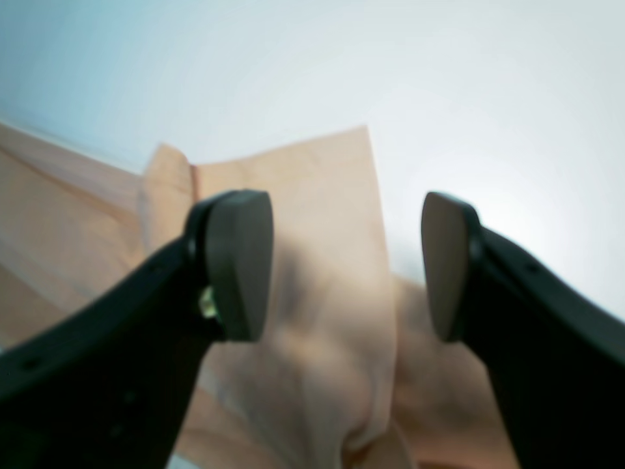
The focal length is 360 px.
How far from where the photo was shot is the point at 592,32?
0.16 meters

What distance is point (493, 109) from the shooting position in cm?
17.8

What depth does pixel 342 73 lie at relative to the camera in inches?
8.20

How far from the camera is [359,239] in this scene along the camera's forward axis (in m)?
0.19

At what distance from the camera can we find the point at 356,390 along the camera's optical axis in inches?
6.99

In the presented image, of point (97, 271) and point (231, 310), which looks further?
point (97, 271)

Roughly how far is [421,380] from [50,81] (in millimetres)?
334

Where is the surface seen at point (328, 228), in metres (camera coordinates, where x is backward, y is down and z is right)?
(-0.199, -0.003, 0.010)

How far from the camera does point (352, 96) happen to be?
0.20m

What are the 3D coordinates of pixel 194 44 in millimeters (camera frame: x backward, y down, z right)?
(-246, -127, -78)

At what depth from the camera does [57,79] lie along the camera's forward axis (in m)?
0.28

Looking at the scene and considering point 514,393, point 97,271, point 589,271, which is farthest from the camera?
point 97,271

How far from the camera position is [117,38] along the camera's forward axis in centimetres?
26.7

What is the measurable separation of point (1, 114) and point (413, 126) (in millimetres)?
322

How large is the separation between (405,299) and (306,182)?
3.37 inches

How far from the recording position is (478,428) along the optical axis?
164 millimetres

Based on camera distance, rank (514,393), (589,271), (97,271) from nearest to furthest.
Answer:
(514,393) < (589,271) < (97,271)

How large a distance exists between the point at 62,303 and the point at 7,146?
0.13 meters

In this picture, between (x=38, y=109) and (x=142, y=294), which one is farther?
(x=38, y=109)

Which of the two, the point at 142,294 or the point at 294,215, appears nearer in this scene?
the point at 142,294

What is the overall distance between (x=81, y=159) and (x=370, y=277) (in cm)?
22.1

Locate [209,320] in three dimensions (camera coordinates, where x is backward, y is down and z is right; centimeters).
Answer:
(-8.7, 2.0, -2.4)
